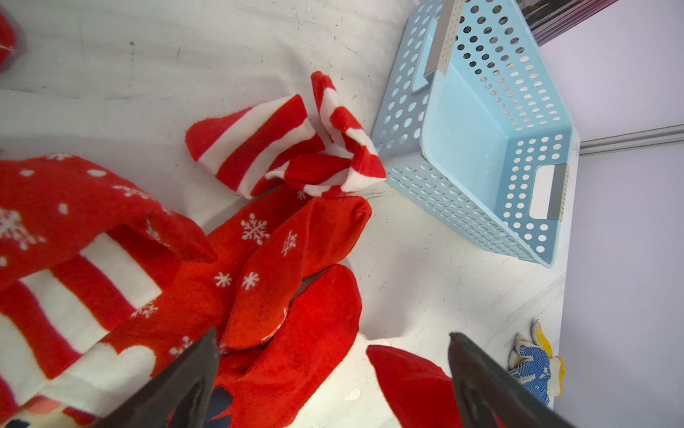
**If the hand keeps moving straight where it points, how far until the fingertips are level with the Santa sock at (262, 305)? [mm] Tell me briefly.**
Close to 45 mm.

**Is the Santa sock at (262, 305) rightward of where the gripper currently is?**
no

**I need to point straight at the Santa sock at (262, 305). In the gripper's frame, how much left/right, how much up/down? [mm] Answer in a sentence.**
Move 46 mm left and 28 mm down.

